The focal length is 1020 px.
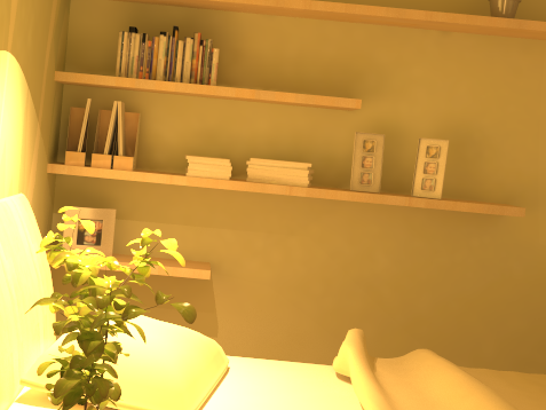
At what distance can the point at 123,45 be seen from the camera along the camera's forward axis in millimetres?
4409

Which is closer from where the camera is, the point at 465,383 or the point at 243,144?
the point at 465,383

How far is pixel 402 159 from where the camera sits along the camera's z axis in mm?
4764

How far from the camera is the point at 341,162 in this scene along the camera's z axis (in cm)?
474

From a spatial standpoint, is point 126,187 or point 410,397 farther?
point 126,187

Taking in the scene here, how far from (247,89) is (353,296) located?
1.11 meters

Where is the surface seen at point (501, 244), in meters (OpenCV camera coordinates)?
(1.06, 0.18, 4.82)

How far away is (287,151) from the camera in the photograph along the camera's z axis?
472cm

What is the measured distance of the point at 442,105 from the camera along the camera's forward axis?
4.76 m

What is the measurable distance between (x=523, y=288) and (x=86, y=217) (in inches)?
80.9

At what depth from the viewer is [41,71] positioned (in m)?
3.97

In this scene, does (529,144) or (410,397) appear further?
(529,144)

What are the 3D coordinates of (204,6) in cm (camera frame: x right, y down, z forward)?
(-31, -89, 456)

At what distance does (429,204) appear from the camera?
14.7 ft

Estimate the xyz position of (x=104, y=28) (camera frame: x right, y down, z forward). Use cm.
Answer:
(-77, -81, 463)

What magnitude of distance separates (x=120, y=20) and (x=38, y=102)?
0.84 metres

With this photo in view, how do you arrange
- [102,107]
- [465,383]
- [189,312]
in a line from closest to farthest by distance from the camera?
[189,312] < [465,383] < [102,107]

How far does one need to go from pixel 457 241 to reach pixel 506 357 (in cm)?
60

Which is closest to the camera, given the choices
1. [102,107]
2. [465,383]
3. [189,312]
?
[189,312]

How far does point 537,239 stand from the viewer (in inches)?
190

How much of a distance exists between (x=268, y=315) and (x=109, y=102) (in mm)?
1238

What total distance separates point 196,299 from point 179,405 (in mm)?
2075

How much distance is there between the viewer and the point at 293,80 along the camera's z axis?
4.70 meters
